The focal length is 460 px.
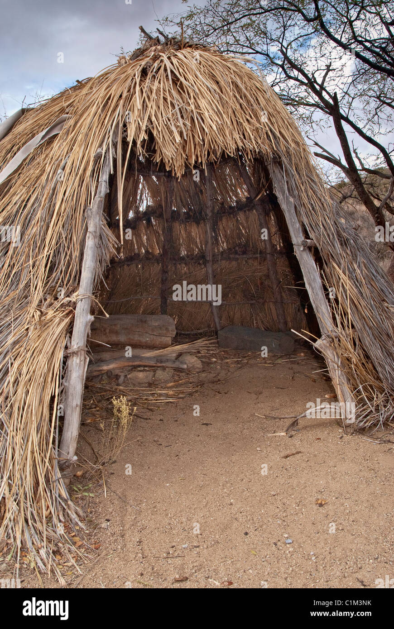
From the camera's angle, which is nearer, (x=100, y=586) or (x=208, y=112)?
(x=100, y=586)

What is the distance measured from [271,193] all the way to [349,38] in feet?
11.6

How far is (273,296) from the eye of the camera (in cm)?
637

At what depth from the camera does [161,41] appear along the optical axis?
4090mm

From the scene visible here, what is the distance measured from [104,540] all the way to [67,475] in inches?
20.6

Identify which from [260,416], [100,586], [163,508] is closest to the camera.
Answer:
[100,586]

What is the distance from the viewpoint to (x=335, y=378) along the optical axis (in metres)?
3.57

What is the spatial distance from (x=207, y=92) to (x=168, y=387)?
9.47ft

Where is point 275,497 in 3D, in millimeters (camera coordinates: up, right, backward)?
(-1119, 476, -2816)

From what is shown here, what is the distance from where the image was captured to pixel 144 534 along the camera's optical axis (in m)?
2.57

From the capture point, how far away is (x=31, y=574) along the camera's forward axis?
2287mm

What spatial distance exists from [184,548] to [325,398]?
2203mm

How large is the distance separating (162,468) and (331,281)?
1.97 m

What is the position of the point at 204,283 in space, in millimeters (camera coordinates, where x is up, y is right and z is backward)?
(436, 100, -6586)

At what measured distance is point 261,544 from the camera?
8.00 ft

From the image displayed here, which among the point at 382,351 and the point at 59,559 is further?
the point at 382,351

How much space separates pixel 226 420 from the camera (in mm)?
4039

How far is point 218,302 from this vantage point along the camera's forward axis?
21.2ft

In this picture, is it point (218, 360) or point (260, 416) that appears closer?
point (260, 416)

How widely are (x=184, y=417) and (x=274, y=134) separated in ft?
8.31

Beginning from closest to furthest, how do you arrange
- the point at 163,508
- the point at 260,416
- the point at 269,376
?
the point at 163,508 < the point at 260,416 < the point at 269,376

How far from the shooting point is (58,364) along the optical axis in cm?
284

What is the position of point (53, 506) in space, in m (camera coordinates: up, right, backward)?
(-1.06, -0.79, -2.55)
